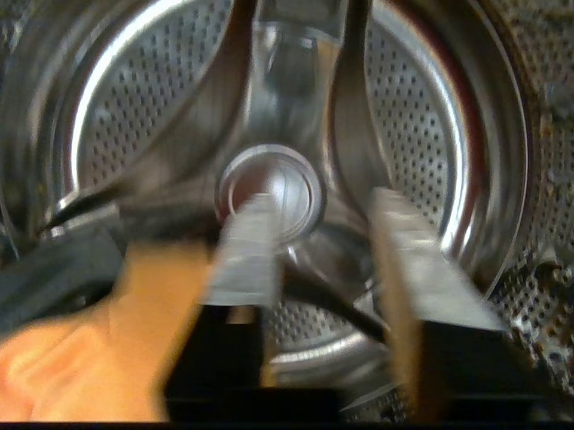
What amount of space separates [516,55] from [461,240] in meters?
0.198

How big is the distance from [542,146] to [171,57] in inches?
15.67

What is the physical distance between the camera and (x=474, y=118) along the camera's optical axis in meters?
0.416

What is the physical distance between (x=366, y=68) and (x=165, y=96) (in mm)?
229

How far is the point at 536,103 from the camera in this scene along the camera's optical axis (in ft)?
1.201

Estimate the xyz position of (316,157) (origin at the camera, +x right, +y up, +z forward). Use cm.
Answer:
(3.3, 6.6, 44.3)

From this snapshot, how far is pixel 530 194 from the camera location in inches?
15.27

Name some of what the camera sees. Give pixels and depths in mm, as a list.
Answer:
- drum (445,120): 431 mm

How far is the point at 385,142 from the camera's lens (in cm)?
44.5

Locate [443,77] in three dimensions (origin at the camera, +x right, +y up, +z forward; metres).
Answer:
(0.168, 0.148, 0.416)

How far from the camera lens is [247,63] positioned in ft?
1.400

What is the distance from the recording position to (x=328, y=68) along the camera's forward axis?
41.2 cm

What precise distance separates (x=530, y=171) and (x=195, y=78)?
1.226 feet

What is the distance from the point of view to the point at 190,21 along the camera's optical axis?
1.385ft

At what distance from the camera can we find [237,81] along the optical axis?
43.4 cm
